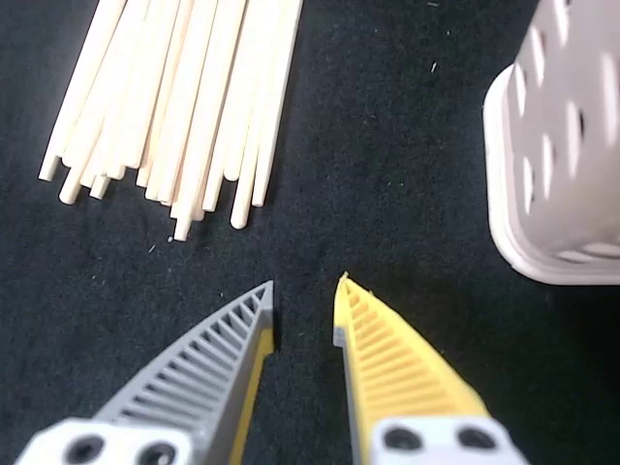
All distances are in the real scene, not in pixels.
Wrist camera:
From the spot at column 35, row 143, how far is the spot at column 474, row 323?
7.2 inches.
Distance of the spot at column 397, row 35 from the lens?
6.3 inches.
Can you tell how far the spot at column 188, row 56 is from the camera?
6.8 inches.
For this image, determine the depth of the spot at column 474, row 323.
5.4 inches.
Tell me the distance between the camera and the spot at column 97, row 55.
7.1 inches.
